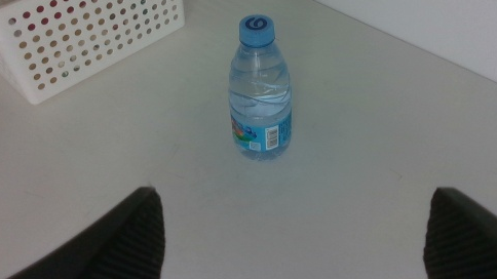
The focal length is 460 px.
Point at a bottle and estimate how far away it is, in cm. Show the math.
Position in the image: (260, 89)
Endpoints: (228, 87), (291, 87)
Apparent span = 291 − 228 = 63 px
Physical span ≈ 6.1 cm
Distance = focal length × physical span / apparent span = 460 × 6.1 / 63 = 44.5 cm
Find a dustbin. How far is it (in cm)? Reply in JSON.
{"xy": [79, 12], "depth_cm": 54.5}
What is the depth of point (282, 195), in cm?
48.1
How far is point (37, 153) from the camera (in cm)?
52.3
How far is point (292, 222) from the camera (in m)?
0.458
